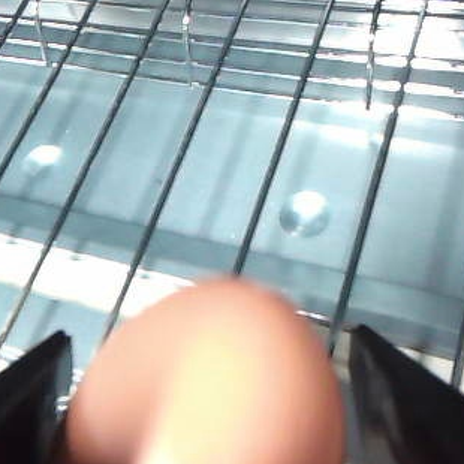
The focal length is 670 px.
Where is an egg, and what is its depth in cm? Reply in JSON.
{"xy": [202, 437], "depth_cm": 9.7}
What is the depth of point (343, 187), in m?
0.226
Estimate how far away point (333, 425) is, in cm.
10.6
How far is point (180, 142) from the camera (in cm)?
25.3
